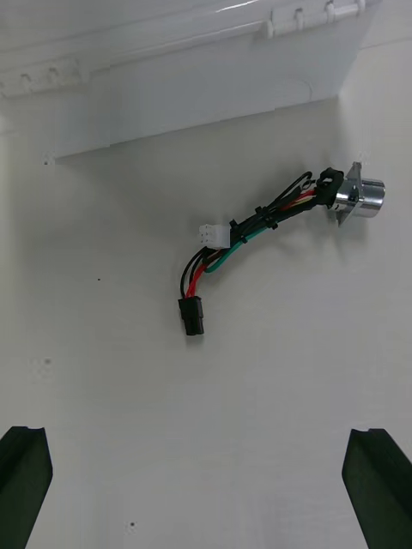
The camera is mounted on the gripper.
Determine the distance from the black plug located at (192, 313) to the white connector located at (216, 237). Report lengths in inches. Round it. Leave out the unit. 2
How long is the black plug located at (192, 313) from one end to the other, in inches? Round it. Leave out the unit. 1
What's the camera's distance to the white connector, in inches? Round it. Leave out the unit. 9
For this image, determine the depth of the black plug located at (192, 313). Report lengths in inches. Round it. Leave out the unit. 9
